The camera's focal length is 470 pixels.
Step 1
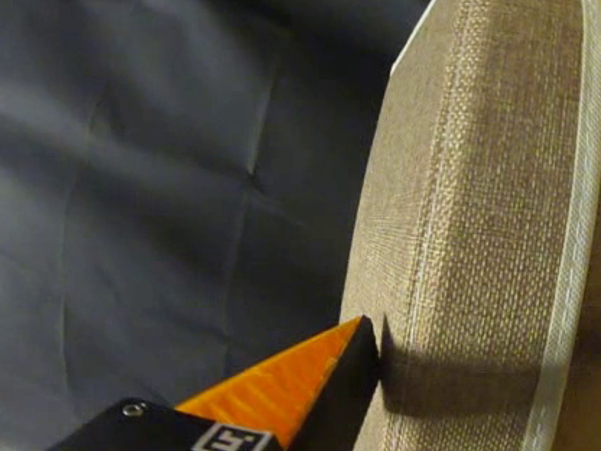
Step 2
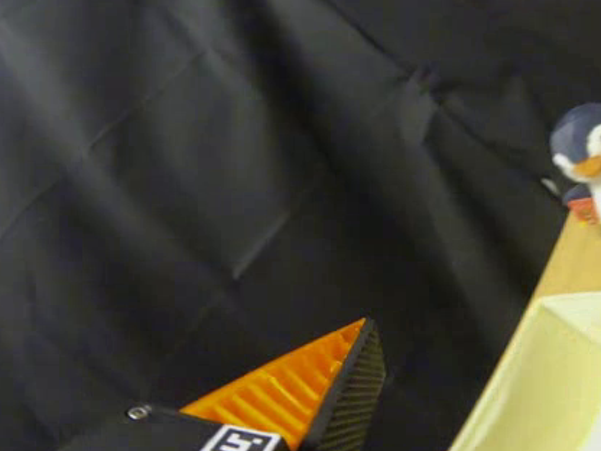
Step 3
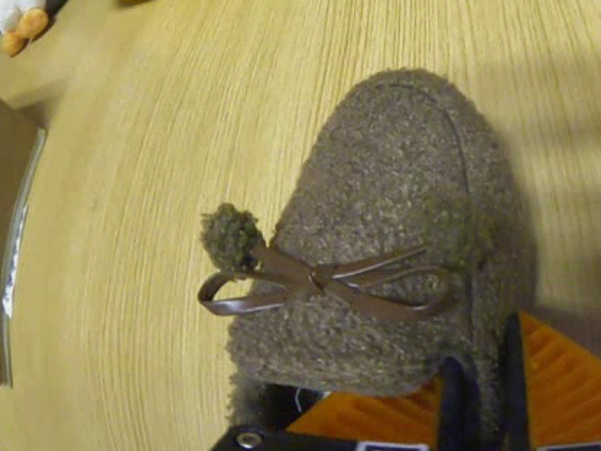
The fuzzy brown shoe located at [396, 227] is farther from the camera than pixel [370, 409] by 2.5 cm.
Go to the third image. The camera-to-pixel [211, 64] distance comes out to 31.5 cm.
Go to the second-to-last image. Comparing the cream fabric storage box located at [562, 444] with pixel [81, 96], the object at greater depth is pixel [81, 96].
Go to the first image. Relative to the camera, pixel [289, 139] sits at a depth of 87.7 cm.
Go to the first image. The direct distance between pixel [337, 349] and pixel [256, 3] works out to 92.6 cm.
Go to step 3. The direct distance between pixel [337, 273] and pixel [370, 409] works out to 4.2 cm.
